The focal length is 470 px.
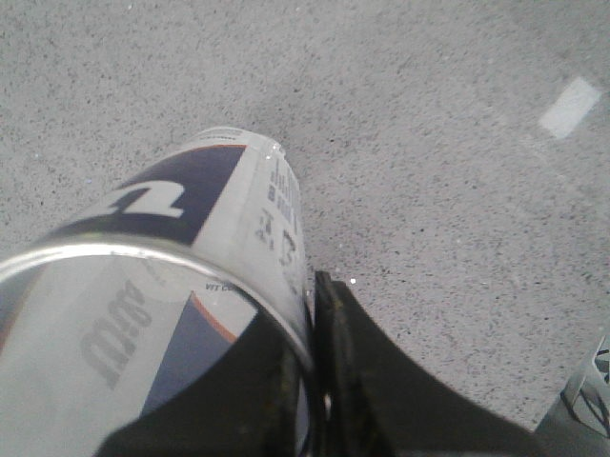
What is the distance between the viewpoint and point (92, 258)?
0.14 m

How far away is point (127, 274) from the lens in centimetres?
15.9

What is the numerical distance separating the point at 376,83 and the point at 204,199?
0.967 feet

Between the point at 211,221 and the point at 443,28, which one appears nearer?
the point at 211,221

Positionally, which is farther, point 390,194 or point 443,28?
point 443,28

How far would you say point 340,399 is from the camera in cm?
7.7

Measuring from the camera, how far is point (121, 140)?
0.34 meters

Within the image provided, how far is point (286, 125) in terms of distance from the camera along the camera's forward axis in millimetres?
357

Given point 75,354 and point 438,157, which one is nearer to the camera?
point 75,354

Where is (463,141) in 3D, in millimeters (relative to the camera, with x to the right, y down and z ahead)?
(126, -53, 374)

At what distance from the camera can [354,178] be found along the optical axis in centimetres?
35.3

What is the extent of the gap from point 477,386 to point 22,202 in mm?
335

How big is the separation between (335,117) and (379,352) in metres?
0.30

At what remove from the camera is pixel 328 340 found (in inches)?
3.67

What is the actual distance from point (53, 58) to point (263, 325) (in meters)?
0.34

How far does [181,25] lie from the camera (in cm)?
36.8

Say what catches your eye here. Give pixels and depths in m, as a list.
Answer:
- can (218, 219): 0.103 m

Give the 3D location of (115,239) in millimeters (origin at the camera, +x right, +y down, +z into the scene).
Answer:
(-34, 6, 85)
